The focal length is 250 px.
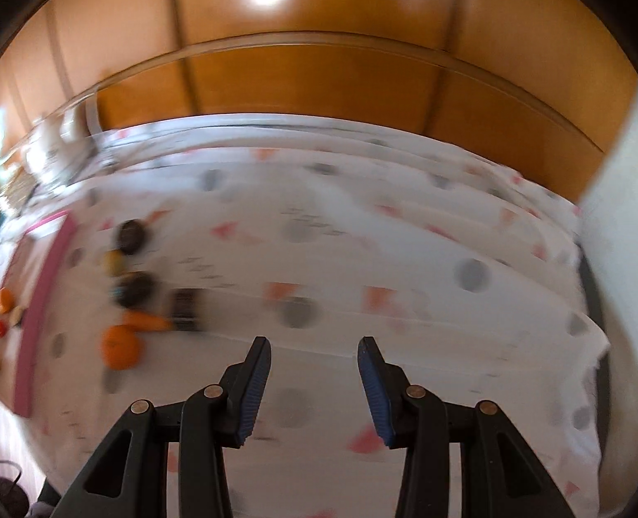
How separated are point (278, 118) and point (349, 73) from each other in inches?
4.97

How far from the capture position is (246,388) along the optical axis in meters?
0.075

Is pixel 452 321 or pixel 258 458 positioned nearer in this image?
pixel 258 458

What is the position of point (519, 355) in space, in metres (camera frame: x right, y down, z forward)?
(0.194, 0.089, 0.174)

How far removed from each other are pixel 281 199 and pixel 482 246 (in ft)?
0.769

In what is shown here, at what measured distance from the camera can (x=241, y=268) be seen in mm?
224

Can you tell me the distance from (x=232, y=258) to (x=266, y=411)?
0.460 feet

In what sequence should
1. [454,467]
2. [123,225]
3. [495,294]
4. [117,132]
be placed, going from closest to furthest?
1. [454,467]
2. [495,294]
3. [123,225]
4. [117,132]

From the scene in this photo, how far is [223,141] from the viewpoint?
1.075ft

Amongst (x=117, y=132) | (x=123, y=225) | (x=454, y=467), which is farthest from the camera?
(x=117, y=132)

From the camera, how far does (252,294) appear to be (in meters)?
0.210

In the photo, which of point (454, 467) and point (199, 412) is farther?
point (454, 467)

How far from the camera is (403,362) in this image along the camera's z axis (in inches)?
7.07

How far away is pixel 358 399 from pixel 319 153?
25.0 centimetres

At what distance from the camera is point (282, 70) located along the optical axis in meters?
0.289

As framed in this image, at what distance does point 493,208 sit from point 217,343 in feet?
1.071

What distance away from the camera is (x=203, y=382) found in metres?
0.164

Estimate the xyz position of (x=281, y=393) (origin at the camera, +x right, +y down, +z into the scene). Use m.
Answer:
(-0.027, 0.097, 0.164)

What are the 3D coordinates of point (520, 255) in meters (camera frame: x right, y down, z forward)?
(0.249, -0.009, 0.240)

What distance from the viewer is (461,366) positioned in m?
0.176

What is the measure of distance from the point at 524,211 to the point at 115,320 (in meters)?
0.482

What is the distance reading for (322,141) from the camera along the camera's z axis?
1.056 ft

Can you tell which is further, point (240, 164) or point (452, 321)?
point (240, 164)
